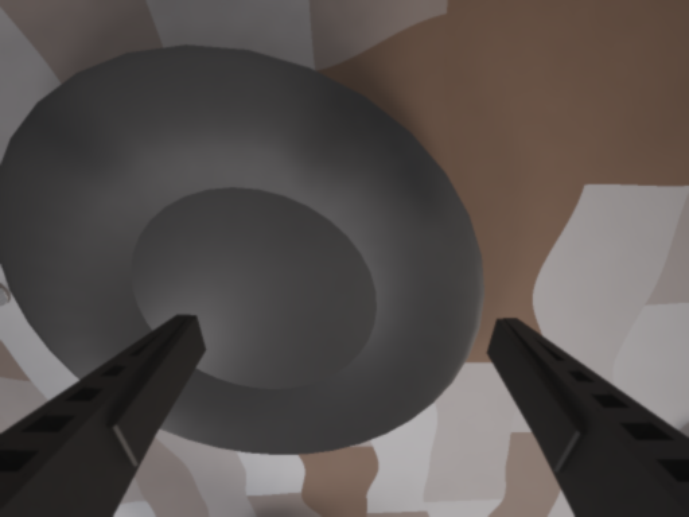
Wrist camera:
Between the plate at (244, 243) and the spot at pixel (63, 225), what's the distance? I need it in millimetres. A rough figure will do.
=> As the crow flies, the plate at (244, 243) to the spot at pixel (63, 225) is 74 millimeters.
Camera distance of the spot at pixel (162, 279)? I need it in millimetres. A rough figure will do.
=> From where the picture was taken, the spot at pixel (162, 279) is about 145 millimeters away.
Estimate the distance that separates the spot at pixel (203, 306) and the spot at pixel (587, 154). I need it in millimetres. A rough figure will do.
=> The segment joining the spot at pixel (203, 306) and the spot at pixel (587, 154) has a length of 184 millimeters.
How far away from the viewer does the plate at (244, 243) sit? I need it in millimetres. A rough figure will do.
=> The plate at (244, 243) is at a depth of 134 millimeters.
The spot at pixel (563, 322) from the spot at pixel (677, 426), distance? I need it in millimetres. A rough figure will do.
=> Measured in 3D, the distance from the spot at pixel (563, 322) to the spot at pixel (677, 426) is 131 millimeters.
